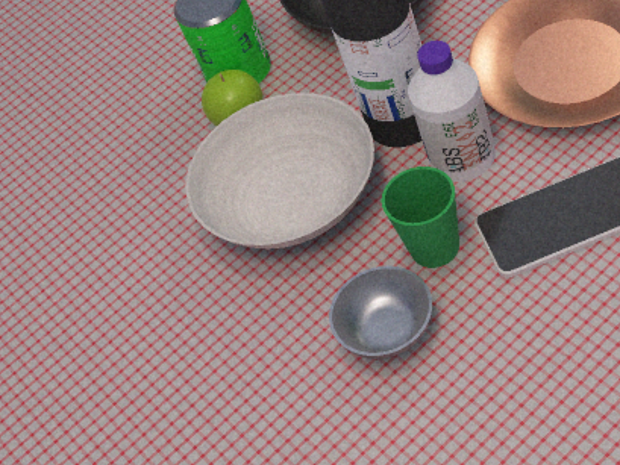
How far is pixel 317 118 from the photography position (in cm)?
127.4

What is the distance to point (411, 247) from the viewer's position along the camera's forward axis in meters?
1.143

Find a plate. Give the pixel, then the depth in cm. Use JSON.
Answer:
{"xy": [572, 53], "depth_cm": 127.2}

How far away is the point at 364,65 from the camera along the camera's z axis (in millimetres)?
1177

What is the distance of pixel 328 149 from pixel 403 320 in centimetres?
22.0

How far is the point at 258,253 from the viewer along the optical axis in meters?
1.232

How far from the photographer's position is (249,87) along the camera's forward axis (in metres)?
1.302

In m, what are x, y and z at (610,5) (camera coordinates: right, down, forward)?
(0.307, -0.233, 1.288)

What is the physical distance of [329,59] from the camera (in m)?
1.366

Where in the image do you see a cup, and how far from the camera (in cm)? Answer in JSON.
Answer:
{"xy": [419, 205], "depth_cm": 116.8}

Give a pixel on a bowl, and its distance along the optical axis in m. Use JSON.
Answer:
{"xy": [281, 170], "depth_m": 1.283}

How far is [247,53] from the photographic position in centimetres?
133.2

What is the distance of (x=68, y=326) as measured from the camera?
124.1 centimetres

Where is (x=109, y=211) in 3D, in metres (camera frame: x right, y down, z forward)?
(-0.203, -0.022, 1.318)
